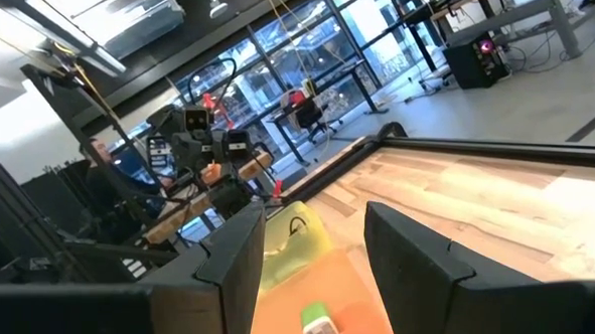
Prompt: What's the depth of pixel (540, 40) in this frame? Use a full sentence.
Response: Relative to the camera, pixel (540, 40) sits at a depth of 123.9in.

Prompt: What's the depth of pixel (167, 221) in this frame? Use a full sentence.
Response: Relative to the camera, pixel (167, 221) sits at a depth of 66.9in.

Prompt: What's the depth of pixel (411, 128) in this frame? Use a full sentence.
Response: Relative to the camera, pixel (411, 128) sits at a depth of 124.3in.

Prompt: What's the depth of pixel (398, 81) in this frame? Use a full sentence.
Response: Relative to the camera, pixel (398, 81) sits at a depth of 170.1in.

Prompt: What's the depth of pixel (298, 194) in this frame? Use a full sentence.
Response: Relative to the camera, pixel (298, 194) sits at a depth of 31.4in.

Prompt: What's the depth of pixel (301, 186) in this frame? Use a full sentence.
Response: Relative to the camera, pixel (301, 186) sits at a depth of 32.4in.

